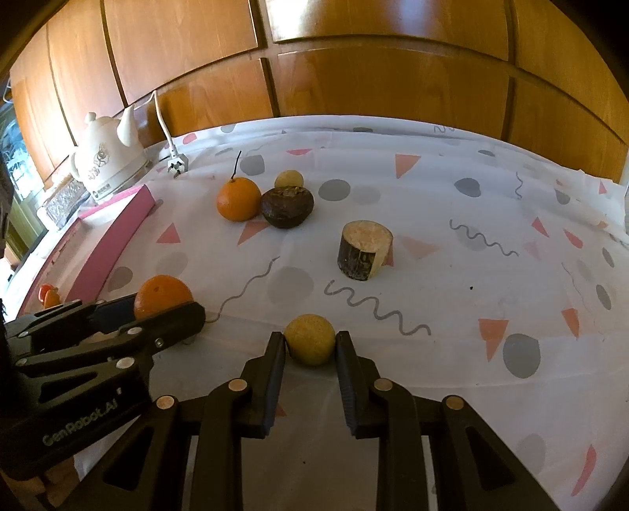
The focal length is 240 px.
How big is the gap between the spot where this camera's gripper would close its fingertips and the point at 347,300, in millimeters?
33

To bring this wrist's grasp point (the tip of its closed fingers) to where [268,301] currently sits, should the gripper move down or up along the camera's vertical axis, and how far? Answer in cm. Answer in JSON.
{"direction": "up", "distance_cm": 2.0}

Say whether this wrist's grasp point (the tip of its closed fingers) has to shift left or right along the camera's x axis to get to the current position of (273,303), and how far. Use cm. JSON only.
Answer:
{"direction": "left", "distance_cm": 2.2}

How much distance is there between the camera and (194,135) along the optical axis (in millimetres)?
355

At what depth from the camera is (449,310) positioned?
12.6 centimetres

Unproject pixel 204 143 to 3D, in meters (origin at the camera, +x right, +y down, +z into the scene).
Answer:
(-0.189, -0.237, 0.363)

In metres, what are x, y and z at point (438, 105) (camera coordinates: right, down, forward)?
(0.196, -0.254, 0.260)

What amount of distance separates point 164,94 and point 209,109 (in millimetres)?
124

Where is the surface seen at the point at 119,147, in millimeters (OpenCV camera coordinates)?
(-350, -233, 296)

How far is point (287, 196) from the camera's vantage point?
0.605 ft

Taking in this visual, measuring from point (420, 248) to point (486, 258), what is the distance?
5.6 centimetres

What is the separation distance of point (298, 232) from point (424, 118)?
0.295 m

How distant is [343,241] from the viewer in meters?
0.143

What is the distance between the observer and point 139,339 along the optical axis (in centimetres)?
8.0

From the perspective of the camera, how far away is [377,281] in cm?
14.8

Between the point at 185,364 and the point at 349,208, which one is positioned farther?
the point at 349,208

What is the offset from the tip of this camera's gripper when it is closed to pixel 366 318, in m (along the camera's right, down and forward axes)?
(0.031, -0.011, 0.003)

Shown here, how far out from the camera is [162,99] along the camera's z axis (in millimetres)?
332

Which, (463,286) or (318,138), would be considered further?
(318,138)

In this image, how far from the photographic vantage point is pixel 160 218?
0.731ft

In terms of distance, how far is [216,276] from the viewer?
0.164 metres

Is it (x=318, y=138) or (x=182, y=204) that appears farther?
(x=318, y=138)

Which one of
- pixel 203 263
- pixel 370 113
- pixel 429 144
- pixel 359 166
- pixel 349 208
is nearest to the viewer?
pixel 203 263

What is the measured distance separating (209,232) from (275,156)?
0.111 meters

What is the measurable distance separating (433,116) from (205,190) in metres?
0.341

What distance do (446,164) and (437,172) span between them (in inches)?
0.55

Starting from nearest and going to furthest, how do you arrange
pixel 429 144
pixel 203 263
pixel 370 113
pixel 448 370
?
pixel 448 370, pixel 203 263, pixel 429 144, pixel 370 113
